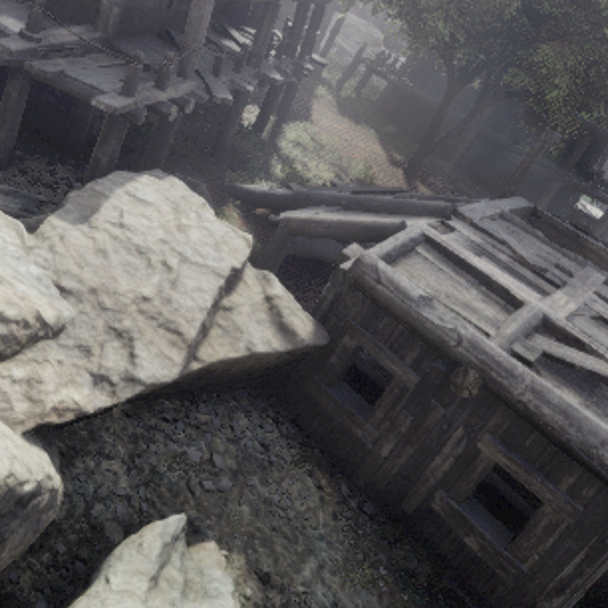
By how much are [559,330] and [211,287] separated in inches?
215

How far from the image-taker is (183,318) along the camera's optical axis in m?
7.90

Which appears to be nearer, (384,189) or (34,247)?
(34,247)

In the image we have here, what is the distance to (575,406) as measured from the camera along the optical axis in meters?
8.72

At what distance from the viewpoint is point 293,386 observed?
1068 centimetres

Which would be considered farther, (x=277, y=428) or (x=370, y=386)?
(x=370, y=386)

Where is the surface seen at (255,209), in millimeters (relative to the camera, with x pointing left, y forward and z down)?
(1302, 16241, -2493)

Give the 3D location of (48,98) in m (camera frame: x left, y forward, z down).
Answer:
(5.69, 13.04, -4.59)

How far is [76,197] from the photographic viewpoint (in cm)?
903

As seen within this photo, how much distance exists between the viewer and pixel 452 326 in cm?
922

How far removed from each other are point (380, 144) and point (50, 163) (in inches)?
754

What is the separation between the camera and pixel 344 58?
5933 cm

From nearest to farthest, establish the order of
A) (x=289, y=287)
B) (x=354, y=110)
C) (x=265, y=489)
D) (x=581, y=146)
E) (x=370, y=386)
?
(x=265, y=489) → (x=370, y=386) → (x=289, y=287) → (x=581, y=146) → (x=354, y=110)

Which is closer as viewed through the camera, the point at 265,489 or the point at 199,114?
the point at 265,489

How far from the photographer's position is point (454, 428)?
9431 millimetres

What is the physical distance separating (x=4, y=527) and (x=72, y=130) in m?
9.95

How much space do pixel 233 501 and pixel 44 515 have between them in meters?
3.29

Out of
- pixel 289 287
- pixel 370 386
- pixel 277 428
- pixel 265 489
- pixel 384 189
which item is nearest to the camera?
pixel 265 489

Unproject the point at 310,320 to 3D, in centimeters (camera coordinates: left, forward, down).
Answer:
(-5, 983, 20)

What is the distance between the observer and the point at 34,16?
10199 millimetres

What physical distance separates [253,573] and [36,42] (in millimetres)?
9165

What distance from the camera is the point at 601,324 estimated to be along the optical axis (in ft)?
39.4

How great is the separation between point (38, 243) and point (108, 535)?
11.8 feet
